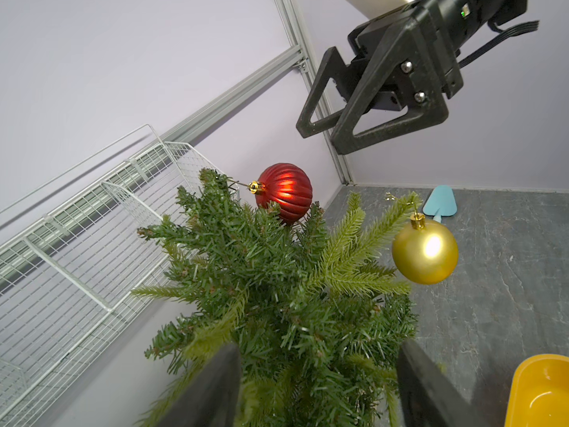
**Question:** Counting pixel columns from the left edge, does the red bauble at (x=282, y=185) sit in a higher-numbered column than the matte gold bauble at (x=425, y=249)?
**Answer:** no

**Question:** A pointer held at the matte gold bauble at (x=425, y=249) should indicate the red bauble at (x=282, y=185). Which way in the image does it aim horizontally, right or left?
**Answer:** left

